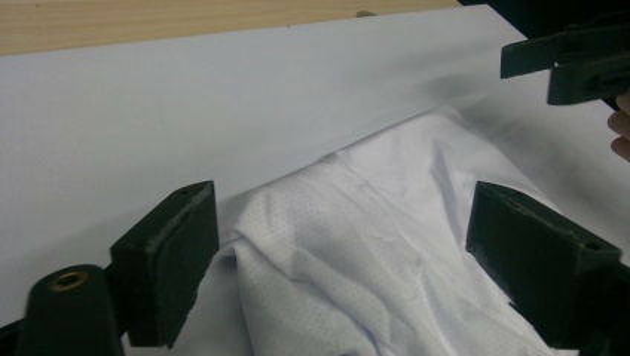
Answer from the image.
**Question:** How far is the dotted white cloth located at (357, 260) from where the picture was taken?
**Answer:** around 141 mm

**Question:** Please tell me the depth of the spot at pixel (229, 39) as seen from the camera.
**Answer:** around 237 mm

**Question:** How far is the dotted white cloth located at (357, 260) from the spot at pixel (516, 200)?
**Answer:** around 73 mm

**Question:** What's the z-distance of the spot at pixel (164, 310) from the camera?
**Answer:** around 62 mm

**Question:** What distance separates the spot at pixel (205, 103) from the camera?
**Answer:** around 195 mm

